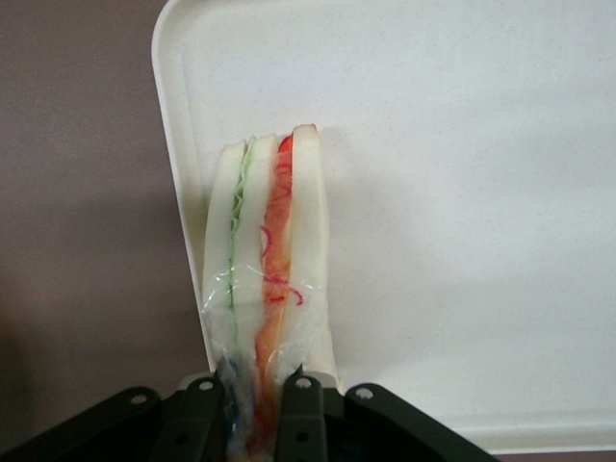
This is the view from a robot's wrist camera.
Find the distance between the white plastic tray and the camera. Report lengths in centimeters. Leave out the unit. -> 19.2
